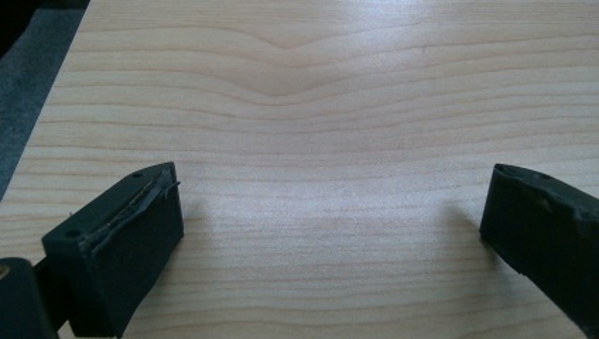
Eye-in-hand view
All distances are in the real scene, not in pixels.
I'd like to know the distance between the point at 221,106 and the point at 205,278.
6.8 cm

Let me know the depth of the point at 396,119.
12.4 cm

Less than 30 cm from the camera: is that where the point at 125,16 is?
Yes

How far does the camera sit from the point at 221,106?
12.7 cm

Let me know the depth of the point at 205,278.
9.9 cm

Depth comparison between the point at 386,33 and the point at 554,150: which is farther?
The point at 386,33

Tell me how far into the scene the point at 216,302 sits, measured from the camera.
9.6 cm

